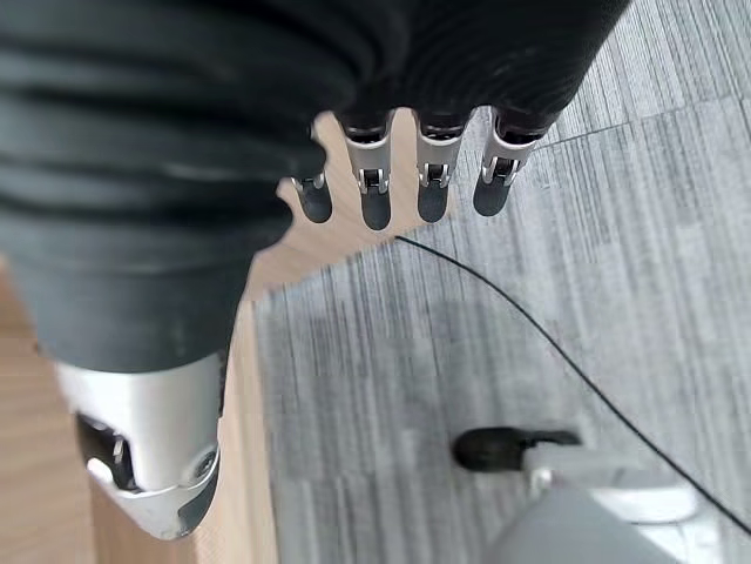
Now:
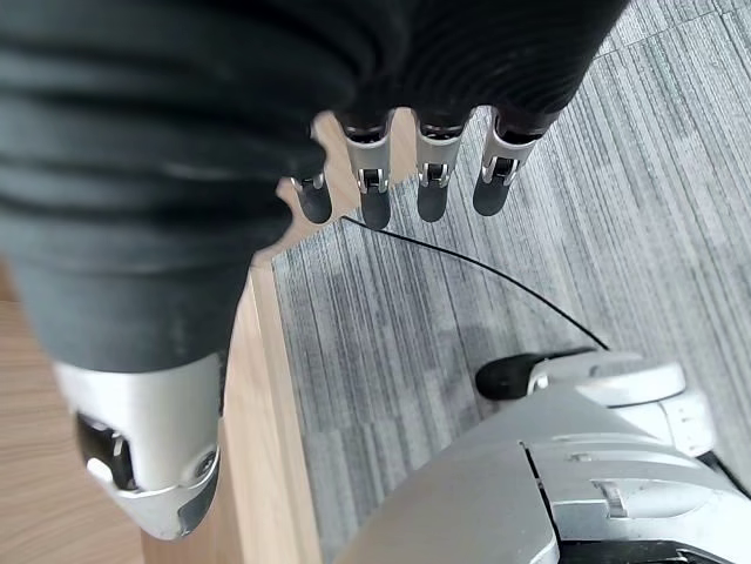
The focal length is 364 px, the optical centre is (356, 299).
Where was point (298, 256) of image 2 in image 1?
[281, 297]
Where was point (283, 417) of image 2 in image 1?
[252, 468]
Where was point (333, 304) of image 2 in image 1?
[314, 350]
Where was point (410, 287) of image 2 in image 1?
[395, 341]
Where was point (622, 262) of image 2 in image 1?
[611, 346]
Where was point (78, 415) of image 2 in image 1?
on the gripper
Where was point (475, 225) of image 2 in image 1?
[468, 286]
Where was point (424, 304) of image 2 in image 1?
[408, 362]
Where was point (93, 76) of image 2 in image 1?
on the gripper
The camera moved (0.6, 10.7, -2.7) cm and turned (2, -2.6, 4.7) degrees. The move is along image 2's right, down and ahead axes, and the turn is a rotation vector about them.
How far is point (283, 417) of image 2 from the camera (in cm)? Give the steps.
In image 1: (252, 468)
Lens distortion: small
With the camera's turn undone = (252, 468) rotated by (-2, 2.6, -4.7) degrees = (283, 489)
Shift in y = 489 - 417 = 72 px
Pixels from centre = 489 - 299 = 190 px
Depth = (focal length * move down - pixels from centre * move ahead) / shift = (364 * 10.7 - 190 * (-2.7)) / 72 = (3894.8 - (-513)) / 72 = 4407.8 / 72 = 61.2 cm
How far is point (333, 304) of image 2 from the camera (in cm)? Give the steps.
In image 1: (314, 350)
Lens distortion: small
With the camera's turn undone = (314, 350) rotated by (-2, 2.6, -4.7) degrees = (335, 365)
Shift in y = 365 - 304 = 61 px
Pixels from centre = 365 - 299 = 66 px
Depth = (focal length * move down - pixels from centre * move ahead) / shift = (364 * 10.7 - 66 * (-2.7)) / 61 = (3894.8 - (-178.2)) / 61 = 4073 / 61 = 66.8 cm
